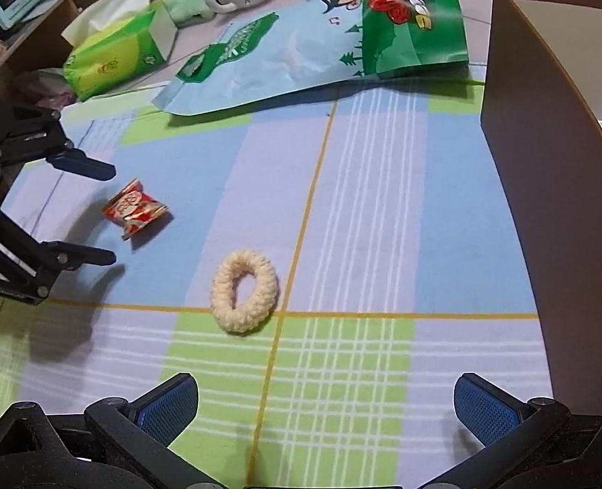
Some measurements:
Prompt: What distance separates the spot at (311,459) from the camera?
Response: 18.8 centimetres

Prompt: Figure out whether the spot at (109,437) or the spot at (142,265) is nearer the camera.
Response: The spot at (109,437)

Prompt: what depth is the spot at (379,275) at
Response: 23.3 centimetres

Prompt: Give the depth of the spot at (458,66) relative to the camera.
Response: 31.3 centimetres

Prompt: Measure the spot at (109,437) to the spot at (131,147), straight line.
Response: 34.3 centimetres

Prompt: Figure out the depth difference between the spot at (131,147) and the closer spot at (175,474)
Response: 30.2 centimetres

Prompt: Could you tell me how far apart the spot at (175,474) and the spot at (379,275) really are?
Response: 18.7 centimetres

